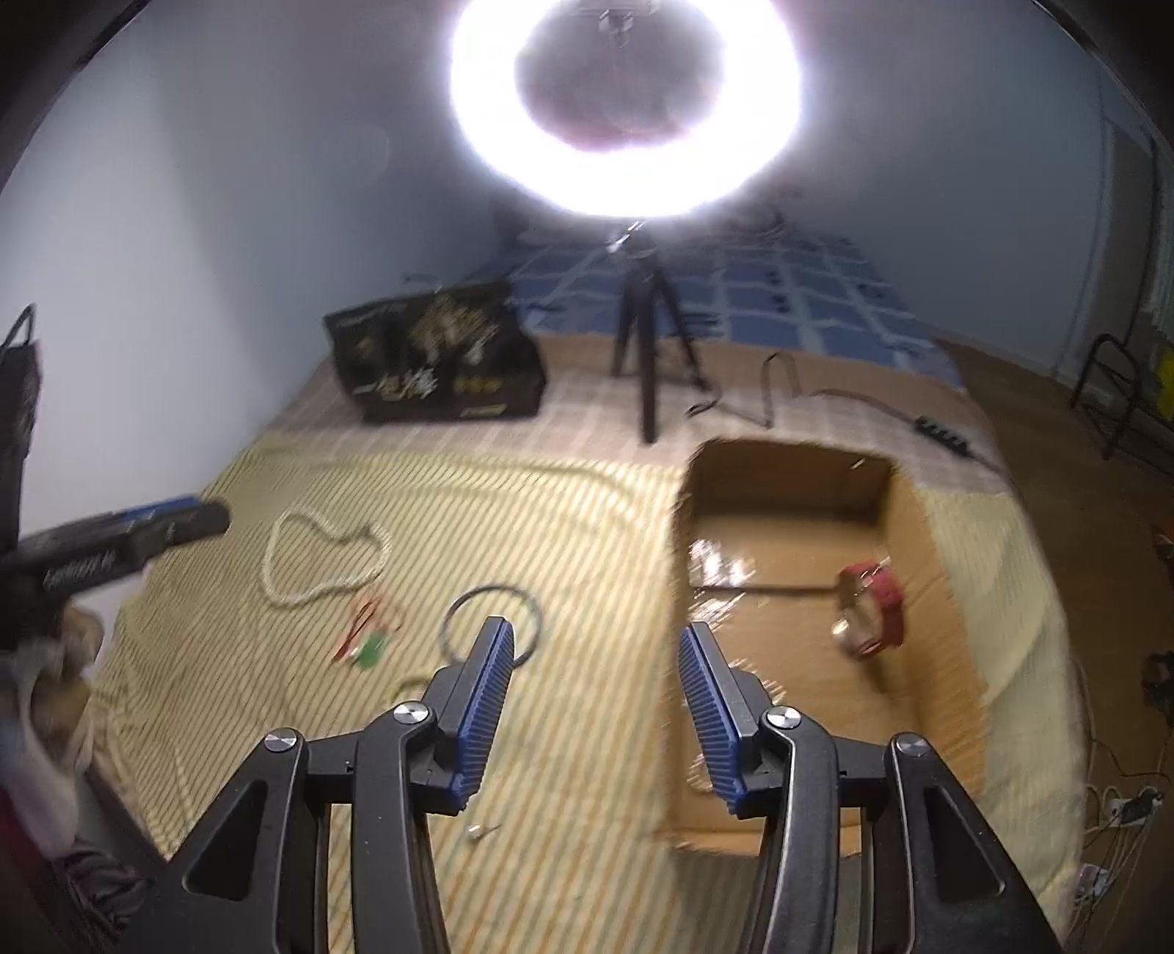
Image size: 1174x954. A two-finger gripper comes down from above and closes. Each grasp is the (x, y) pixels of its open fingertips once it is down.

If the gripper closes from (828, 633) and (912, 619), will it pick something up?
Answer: Yes

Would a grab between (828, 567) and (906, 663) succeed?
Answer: Yes

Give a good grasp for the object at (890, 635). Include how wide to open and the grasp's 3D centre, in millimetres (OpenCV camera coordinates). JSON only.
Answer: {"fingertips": [[831, 566], [903, 665]], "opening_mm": 84, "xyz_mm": [174, 65, 240]}

